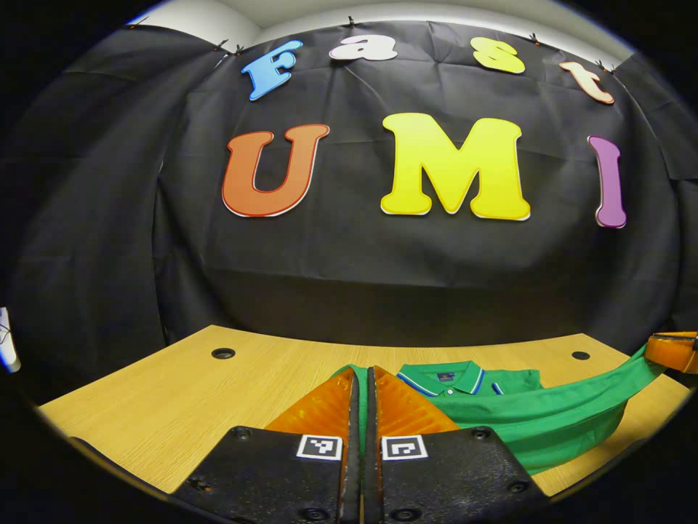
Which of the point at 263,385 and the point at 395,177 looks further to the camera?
the point at 395,177

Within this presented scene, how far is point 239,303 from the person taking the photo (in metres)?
0.541

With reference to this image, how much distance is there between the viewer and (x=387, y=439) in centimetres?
6.0

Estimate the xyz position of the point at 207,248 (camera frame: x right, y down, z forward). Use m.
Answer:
(-0.381, -0.041, 0.544)

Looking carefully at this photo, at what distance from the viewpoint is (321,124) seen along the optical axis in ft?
1.637

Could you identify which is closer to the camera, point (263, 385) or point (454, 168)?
point (263, 385)

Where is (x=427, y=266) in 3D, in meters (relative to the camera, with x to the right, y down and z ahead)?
(0.163, 0.011, 0.464)

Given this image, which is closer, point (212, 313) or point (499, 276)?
point (499, 276)

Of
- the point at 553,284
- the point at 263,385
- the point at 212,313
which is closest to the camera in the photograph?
the point at 263,385

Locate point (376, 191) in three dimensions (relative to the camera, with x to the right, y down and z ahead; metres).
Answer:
(0.059, -0.176, 0.489)

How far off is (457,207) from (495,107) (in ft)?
1.157

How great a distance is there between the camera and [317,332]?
0.519m

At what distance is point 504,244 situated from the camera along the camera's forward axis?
41.6 cm

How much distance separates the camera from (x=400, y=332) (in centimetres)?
48.9

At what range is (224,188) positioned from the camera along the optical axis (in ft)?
1.749

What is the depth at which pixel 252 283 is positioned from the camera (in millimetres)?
530

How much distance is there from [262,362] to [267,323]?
14.0 cm

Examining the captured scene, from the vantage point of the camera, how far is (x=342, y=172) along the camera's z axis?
1.632 ft

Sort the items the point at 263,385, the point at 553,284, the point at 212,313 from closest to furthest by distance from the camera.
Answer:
the point at 263,385 < the point at 553,284 < the point at 212,313

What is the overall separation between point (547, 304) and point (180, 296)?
3.310ft

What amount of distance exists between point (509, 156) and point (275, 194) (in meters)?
0.560

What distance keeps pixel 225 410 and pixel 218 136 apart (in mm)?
758

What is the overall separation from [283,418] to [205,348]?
47.2cm
